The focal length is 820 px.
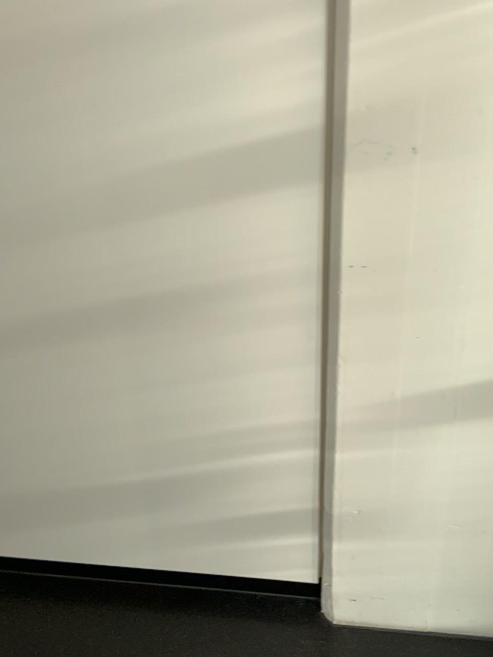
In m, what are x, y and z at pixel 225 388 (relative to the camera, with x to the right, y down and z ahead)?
(-0.04, 0.11, 1.57)

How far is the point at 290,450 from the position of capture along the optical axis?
5.30 ft

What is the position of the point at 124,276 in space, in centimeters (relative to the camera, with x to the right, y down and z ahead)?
(-22, -9, 148)

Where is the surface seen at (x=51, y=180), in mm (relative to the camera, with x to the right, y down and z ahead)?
(-327, -248, 1417)

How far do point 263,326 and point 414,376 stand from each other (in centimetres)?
28

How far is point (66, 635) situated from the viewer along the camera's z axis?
5.83ft

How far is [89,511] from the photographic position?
5.87 feet

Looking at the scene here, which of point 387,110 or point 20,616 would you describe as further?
point 20,616

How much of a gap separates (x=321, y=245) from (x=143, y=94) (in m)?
0.37

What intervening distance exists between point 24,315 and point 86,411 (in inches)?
9.1

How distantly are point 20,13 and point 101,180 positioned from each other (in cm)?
27

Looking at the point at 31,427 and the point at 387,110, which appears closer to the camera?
the point at 387,110

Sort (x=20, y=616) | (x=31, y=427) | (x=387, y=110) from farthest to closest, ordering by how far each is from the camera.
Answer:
1. (x=20, y=616)
2. (x=31, y=427)
3. (x=387, y=110)

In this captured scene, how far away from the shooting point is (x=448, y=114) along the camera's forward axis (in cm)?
121

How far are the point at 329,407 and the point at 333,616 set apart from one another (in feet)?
1.76

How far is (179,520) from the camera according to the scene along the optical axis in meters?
1.76

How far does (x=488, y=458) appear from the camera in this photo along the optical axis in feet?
4.87

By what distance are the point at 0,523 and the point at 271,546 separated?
0.62 metres

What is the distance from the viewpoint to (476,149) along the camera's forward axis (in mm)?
1225

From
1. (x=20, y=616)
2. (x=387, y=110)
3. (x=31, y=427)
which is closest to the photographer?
(x=387, y=110)

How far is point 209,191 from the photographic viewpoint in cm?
138

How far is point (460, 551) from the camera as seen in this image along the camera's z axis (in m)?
1.60
